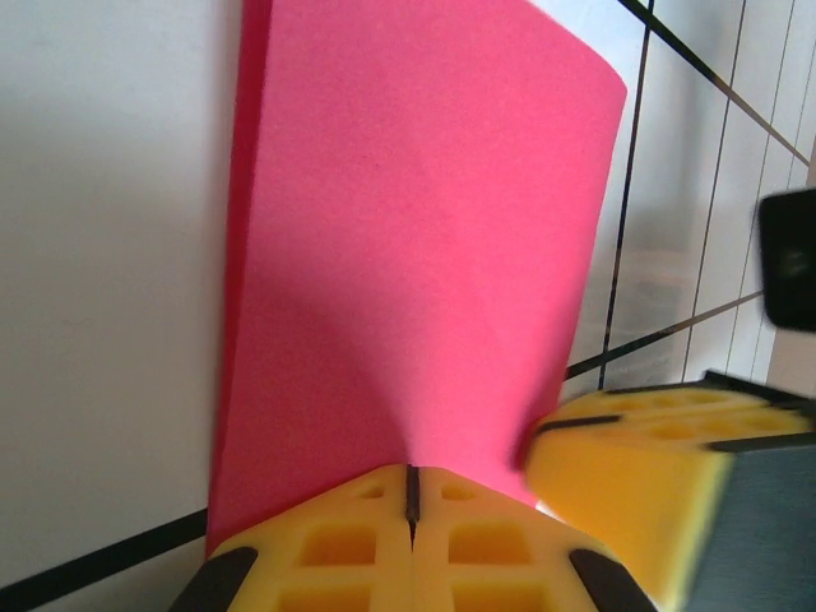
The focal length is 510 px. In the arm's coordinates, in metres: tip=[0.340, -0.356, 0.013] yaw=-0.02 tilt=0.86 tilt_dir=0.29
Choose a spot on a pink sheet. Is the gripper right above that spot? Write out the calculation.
Pink sheet: at (415, 213)
Going straight down, the gripper lands at: (398, 485)
Offset right in the picture ≈ 0.002 m
Offset up in the picture ≈ 0.051 m
Picture right, in the arm's axes = (cos(yaw), sin(yaw)) = (cos(-0.02), sin(-0.02)) = (1.000, -0.020)
Picture up, in the arm's axes = (-sin(yaw), cos(yaw)) = (0.020, 1.000)
Move = offset right · picture right + offset up · picture up = 0.002 · (1.000, -0.020) + 0.051 · (0.020, 1.000) = (0.003, 0.051) m
New position = tip + move = (0.340, -0.356) + (0.003, 0.051) = (0.343, -0.305) m
Length of the move = √(0.003² + 0.051²) = 0.051 m
Lined up (within 0.02 m)? 0.051 ≥ 0.02, so no
